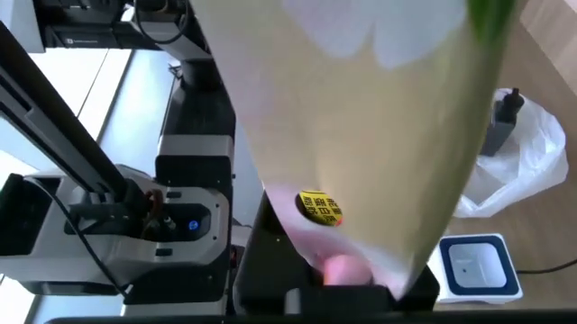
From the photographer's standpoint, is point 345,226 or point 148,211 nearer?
point 345,226

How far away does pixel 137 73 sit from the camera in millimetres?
2615

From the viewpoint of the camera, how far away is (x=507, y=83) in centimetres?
67.5

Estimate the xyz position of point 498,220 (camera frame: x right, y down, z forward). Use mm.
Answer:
(378, 106, 529)

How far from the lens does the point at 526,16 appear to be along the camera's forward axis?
0.736m

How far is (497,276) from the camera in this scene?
1.412 ft

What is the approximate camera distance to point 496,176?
0.561 m

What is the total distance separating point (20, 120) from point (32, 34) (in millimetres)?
401

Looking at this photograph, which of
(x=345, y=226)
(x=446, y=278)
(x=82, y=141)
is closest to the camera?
(x=345, y=226)

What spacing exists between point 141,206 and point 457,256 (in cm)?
49.8

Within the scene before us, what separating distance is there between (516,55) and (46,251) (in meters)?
1.040

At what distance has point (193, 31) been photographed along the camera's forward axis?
1.795 feet

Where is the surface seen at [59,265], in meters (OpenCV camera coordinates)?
(-0.352, 0.159, 0.448)

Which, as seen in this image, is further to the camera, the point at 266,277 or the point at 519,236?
the point at 519,236

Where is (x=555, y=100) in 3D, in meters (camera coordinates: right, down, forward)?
(0.576, -0.133, 0.632)

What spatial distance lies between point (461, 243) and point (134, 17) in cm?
67.9

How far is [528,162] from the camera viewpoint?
1.682ft

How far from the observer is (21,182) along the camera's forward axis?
486 millimetres

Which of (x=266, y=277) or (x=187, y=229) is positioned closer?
(x=266, y=277)

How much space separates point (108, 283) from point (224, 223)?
0.686 ft

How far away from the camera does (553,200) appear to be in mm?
533

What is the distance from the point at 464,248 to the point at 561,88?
0.478 metres

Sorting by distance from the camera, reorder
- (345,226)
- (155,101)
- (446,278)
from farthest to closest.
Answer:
(155,101), (446,278), (345,226)
